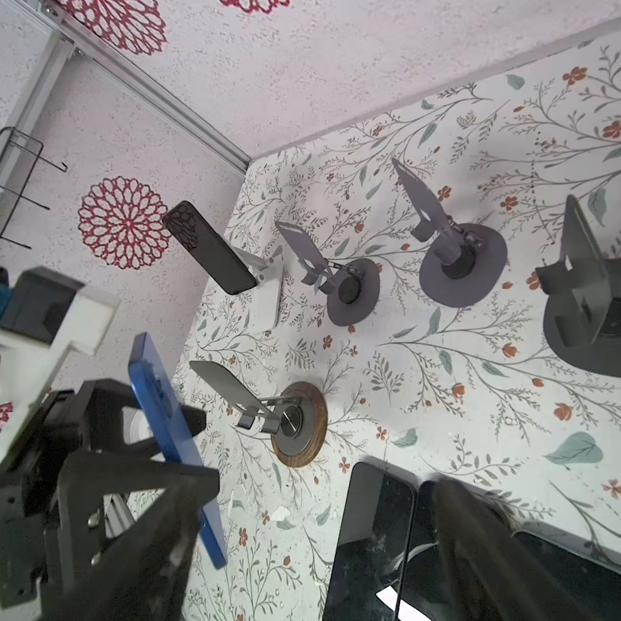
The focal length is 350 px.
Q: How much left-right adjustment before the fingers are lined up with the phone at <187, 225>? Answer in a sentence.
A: The lateral move that lines the hand up with the phone at <187, 225> is 18.0 cm to the left.
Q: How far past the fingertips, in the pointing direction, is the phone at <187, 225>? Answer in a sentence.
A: The forward distance from the fingertips along the gripper's pointing direction to the phone at <187, 225> is 40.7 cm.
